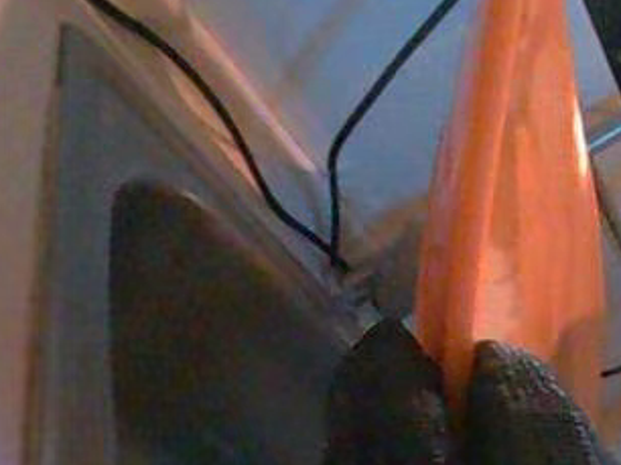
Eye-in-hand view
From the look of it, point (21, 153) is 283 millimetres from the camera.
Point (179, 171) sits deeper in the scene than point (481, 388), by 351 millimetres.
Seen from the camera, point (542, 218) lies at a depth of 178 millimetres.
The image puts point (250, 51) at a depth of 535 millimetres.
